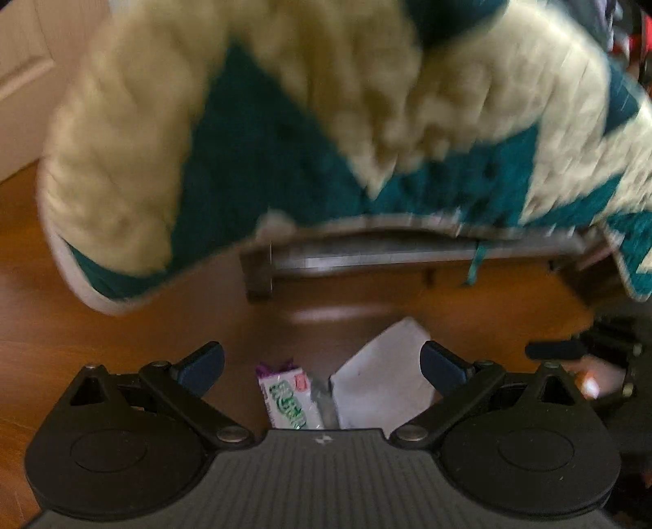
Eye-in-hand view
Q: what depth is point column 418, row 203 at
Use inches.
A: 7.9 inches.
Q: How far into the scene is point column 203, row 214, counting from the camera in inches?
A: 5.7 inches.
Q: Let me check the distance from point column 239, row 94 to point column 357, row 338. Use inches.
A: 13.5 inches.
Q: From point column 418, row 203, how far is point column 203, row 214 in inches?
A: 5.5 inches.
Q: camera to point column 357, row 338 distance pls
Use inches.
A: 15.5 inches.
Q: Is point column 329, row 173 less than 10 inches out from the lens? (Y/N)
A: Y.
